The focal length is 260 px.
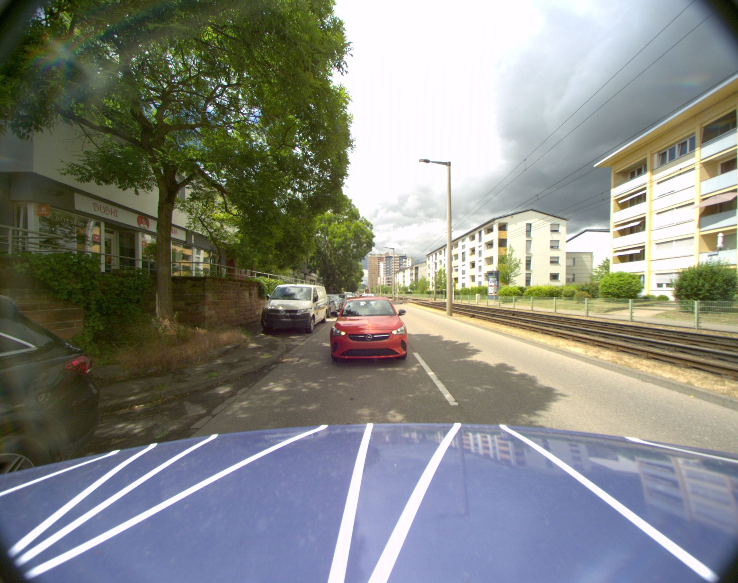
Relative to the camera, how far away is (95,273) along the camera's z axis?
450 centimetres

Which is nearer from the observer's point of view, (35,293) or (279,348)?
(35,293)

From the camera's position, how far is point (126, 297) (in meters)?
6.16

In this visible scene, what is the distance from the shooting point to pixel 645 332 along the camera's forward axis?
33.5 feet

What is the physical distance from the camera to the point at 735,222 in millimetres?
17042

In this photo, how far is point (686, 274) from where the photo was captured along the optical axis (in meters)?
13.4

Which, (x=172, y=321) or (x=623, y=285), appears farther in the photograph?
(x=623, y=285)

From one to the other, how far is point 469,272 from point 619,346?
159ft

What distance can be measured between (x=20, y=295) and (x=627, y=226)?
36961 millimetres

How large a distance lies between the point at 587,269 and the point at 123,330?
57.6 m

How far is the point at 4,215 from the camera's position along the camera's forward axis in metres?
6.62

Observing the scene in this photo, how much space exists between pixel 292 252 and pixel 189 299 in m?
3.33

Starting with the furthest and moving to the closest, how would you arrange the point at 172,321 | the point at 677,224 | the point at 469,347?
the point at 677,224 > the point at 469,347 > the point at 172,321

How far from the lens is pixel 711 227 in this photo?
18.4 meters

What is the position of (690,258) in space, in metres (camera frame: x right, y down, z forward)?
(24.58, -2.75, 19.93)

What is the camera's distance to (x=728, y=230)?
60.2ft

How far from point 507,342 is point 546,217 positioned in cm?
4514

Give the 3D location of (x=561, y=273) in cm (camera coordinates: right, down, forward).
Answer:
(3168, -340, 4292)

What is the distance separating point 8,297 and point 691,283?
23.3m

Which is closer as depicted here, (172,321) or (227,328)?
(172,321)

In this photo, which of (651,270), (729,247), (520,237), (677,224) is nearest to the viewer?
(729,247)

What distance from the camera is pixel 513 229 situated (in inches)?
1672

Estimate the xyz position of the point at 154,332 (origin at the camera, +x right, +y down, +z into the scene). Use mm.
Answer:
(-4798, 849, 5756)
